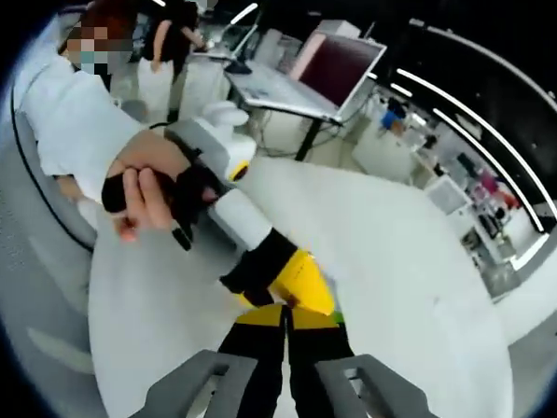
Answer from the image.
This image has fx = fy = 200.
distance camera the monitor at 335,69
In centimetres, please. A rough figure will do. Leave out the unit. 44
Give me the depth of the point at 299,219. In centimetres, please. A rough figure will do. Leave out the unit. 34
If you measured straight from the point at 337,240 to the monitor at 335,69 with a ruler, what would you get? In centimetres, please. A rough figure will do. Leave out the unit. 47
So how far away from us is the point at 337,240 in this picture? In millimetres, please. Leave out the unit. 333
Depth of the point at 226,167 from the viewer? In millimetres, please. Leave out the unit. 142
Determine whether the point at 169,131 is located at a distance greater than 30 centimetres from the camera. No.
